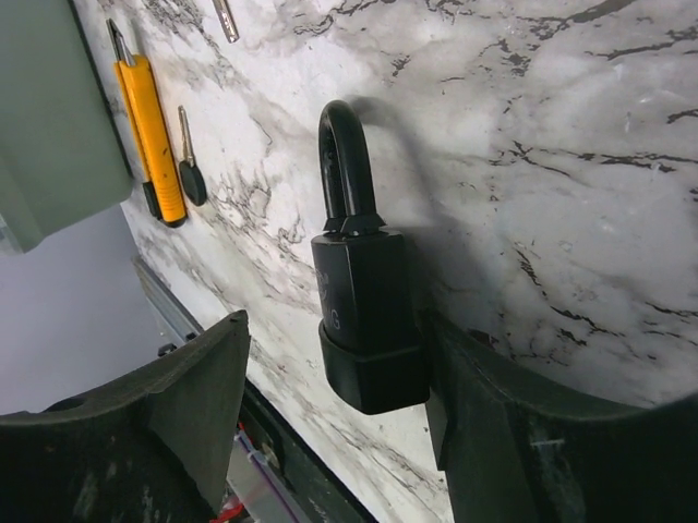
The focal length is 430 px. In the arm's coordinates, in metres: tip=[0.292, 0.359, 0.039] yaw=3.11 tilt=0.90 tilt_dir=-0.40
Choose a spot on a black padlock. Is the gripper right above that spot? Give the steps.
Black padlock: pixel (376, 365)
Spot straight below the gripper: (335, 320)
Offset right in the picture ~ 0.028 m
Offset up in the picture ~ 0.004 m
Picture right, in the arm's axes = (cos(yaw), sin(yaw)) = (cos(3.11), sin(3.11)) = (-1.000, 0.032)
Picture up, in the arm's axes = (-sin(yaw), cos(yaw)) = (-0.032, -1.000)
Move = offset right * picture right + offset up * picture up = 0.028 * (-1.000, 0.032) + 0.004 * (-0.032, -1.000) = (-0.028, -0.003) m
New position = tip + move = (0.292, 0.359) + (-0.028, -0.003) = (0.264, 0.356) m
Distance to move = sqrt((-0.028)**2 + (-0.003)**2) = 0.028 m
Lined up (within 0.02 m)? 0.028 >= 0.02, so no
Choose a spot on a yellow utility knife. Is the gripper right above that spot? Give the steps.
Yellow utility knife: pixel (134, 73)
Spot straight below the gripper: (335, 320)
Offset right in the picture ~ -0.197 m
Offset up in the picture ~ 0.058 m
Picture right, in the arm's axes = (cos(yaw), sin(yaw)) = (cos(3.11), sin(3.11)) = (-1.000, 0.032)
Picture up, in the arm's axes = (-sin(yaw), cos(yaw)) = (-0.032, -1.000)
Move = offset right * picture right + offset up * picture up = -0.197 * (-1.000, 0.032) + 0.058 * (-0.032, -1.000) = (0.195, -0.064) m
New position = tip + move = (0.292, 0.359) + (0.195, -0.064) = (0.487, 0.295) m
Distance to move = sqrt(0.195**2 + (-0.064)**2) = 0.205 m
Lined up (within 0.02 m)? 0.205 >= 0.02, so no
